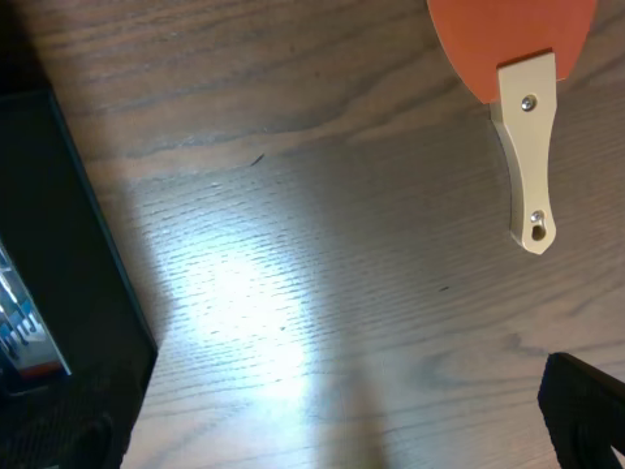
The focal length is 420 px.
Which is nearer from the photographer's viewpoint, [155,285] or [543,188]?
[543,188]

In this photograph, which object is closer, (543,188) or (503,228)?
(543,188)

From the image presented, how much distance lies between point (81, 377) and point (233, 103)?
0.617 ft

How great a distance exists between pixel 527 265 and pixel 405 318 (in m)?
0.099

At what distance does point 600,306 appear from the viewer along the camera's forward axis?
1.070ft

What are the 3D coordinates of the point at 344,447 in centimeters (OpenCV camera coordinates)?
(2.8, 18.4, 36.3)

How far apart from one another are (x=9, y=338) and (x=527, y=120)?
0.346m

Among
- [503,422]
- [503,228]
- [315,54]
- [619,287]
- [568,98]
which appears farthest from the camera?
[503,422]

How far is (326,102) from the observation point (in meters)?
0.243

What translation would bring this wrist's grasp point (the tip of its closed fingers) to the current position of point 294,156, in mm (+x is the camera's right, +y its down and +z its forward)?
(-15, -81, 160)

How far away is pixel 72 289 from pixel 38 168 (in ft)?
0.199

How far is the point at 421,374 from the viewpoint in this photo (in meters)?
0.337

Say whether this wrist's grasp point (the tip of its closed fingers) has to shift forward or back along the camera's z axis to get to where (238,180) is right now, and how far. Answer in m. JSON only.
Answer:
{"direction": "forward", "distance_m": 0.163}

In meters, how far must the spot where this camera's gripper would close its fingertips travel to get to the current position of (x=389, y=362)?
0.250

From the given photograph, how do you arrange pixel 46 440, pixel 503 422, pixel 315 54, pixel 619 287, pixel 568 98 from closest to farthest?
pixel 46 440
pixel 315 54
pixel 568 98
pixel 619 287
pixel 503 422

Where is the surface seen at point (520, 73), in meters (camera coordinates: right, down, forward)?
(0.117, -0.090, 0.229)

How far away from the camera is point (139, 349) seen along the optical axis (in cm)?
28.1

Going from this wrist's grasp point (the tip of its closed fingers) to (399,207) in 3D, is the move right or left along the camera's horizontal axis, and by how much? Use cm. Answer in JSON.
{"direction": "right", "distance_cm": 5.2}

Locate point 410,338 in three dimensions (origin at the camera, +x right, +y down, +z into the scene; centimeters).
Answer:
(7.6, 7.9, 32.0)

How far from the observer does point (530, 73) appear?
0.752 feet

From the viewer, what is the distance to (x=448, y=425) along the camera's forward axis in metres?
0.365

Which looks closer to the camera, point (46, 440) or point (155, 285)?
point (46, 440)

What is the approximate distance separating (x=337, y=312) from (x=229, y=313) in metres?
0.076

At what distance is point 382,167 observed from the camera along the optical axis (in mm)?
262

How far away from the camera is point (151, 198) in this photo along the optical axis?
0.258 metres

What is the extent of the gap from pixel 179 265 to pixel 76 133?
9.6cm

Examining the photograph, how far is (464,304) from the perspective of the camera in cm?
31.2
